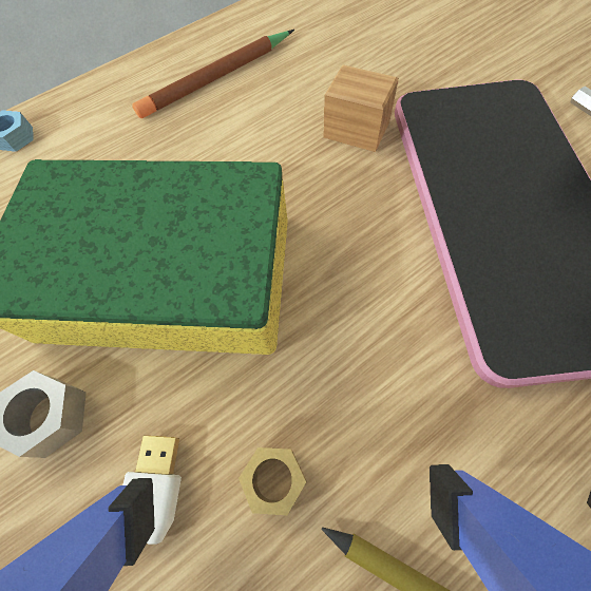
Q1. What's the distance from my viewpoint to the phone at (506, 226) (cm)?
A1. 16.0

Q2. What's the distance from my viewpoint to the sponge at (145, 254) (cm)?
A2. 12.9

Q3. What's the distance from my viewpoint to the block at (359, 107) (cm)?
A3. 17.2

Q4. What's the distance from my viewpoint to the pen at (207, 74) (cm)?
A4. 21.5

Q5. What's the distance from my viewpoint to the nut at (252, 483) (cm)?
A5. 12.1

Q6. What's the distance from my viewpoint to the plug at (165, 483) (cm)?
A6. 12.3

